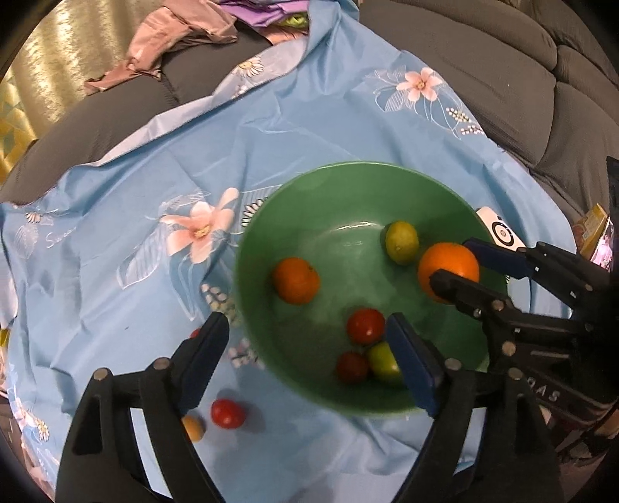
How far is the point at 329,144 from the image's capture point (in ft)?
1.16

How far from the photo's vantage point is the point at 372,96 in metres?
0.45

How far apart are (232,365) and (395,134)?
0.44 m

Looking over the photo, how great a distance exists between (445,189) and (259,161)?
25.5 cm

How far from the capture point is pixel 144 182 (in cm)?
33.0

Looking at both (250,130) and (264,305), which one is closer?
(264,305)

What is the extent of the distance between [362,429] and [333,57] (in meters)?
0.69

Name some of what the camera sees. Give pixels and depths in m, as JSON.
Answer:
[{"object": "blue floral cloth", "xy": [310, 128], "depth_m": 0.384}]

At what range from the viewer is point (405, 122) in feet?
1.35

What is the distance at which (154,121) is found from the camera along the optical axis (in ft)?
1.15

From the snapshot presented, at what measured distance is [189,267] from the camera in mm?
206

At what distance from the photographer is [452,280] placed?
0.12 metres

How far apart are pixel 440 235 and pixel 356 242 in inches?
3.42

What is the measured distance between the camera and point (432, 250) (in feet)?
0.47

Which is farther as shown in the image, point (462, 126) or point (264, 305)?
point (462, 126)

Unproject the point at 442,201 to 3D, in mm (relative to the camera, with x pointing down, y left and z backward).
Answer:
(-48, -123, -193)

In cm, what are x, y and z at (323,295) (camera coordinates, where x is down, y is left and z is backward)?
(3.9, -1.2, -21.6)

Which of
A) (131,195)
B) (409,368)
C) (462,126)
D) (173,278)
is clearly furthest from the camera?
(462,126)
